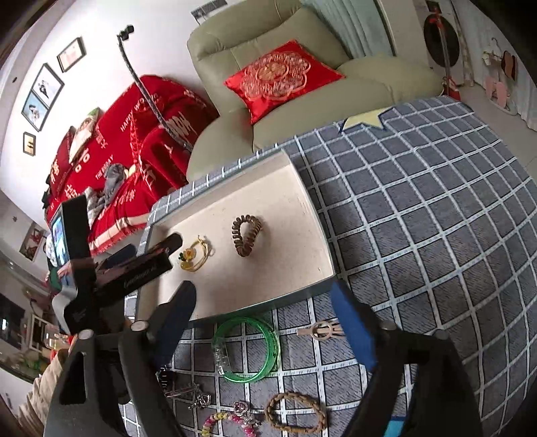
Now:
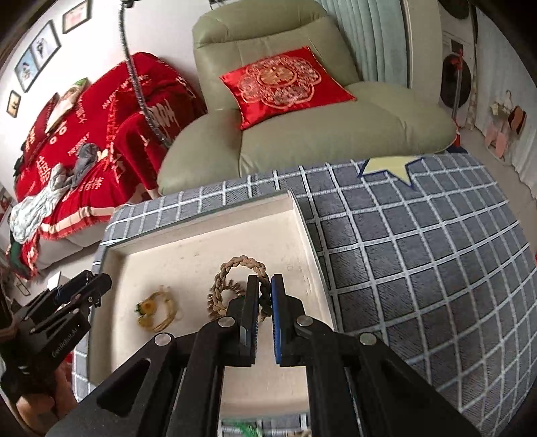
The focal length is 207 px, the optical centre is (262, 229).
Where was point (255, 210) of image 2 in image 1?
[262, 169]
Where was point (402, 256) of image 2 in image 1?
[378, 177]
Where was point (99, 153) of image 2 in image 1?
[126, 171]
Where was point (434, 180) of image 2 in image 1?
[405, 120]
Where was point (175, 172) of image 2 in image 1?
[201, 166]
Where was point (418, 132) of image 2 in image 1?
[405, 93]
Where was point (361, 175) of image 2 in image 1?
[342, 131]
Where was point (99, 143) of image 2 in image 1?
[124, 163]
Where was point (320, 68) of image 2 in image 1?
[309, 57]
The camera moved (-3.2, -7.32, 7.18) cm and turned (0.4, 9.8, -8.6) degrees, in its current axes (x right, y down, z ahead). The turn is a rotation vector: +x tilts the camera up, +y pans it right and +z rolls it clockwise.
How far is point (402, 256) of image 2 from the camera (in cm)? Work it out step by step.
Match in image 1: (378, 177)
Lens distortion: too large to triangulate
Depth ≈ 17.8 cm
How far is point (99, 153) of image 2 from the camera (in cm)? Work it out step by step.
Match in image 1: (126, 171)
Lens distortion: too large to triangulate
Depth ≈ 99.7 cm
